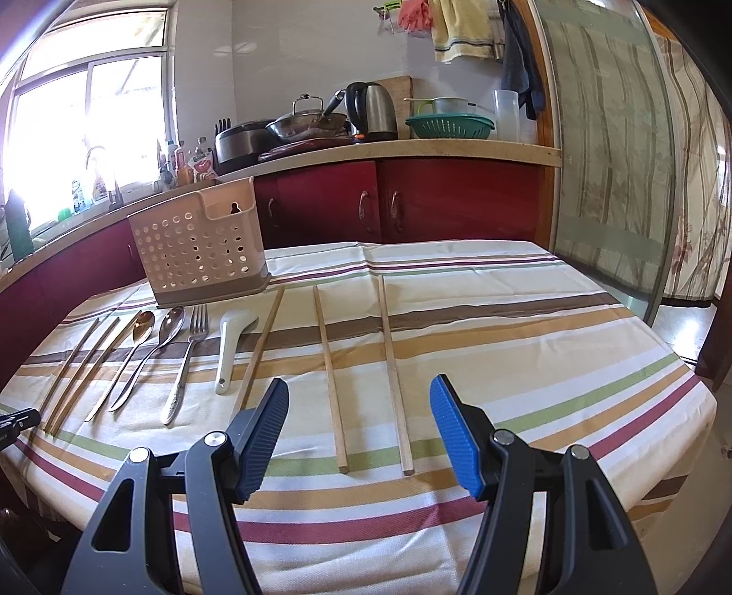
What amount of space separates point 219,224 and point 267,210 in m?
0.635

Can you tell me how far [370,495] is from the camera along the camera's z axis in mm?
122

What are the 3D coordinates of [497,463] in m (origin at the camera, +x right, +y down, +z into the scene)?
(0.041, 0.044, 0.066)

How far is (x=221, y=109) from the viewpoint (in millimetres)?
1307

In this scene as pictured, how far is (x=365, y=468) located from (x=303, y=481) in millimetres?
35

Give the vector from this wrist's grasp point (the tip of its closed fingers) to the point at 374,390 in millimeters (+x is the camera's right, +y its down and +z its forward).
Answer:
(11, 17, 61)

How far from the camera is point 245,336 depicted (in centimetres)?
26.0

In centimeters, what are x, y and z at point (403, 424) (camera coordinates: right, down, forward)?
(2.8, 6.7, 15.9)

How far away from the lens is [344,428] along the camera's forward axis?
6.46 inches

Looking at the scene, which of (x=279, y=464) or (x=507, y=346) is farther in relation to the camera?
(x=507, y=346)

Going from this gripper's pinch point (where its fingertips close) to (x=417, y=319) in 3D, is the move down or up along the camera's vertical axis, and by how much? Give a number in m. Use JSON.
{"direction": "up", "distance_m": 0.031}

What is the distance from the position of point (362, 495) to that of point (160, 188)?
5.233 ft

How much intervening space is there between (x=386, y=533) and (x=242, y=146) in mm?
1297

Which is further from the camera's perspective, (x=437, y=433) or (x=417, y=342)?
(x=417, y=342)

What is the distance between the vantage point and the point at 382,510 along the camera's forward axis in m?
0.114

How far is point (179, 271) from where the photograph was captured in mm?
321

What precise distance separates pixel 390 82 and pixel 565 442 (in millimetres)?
1322

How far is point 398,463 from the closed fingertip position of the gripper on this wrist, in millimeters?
52

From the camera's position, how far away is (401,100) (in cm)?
91.1

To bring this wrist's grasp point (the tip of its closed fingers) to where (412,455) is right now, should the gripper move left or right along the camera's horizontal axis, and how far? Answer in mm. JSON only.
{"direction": "right", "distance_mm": 30}

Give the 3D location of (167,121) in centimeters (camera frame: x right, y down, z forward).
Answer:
(-116.2, -117.0, 110.6)

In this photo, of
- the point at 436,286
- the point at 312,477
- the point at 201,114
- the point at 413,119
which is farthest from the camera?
the point at 201,114

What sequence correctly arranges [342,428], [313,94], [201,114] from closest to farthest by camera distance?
[342,428] < [313,94] < [201,114]

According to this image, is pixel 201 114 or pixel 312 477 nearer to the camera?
pixel 312 477

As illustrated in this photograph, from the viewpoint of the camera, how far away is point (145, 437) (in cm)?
15.2

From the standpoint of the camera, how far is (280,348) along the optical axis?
0.790 ft

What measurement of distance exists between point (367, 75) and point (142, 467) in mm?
1445
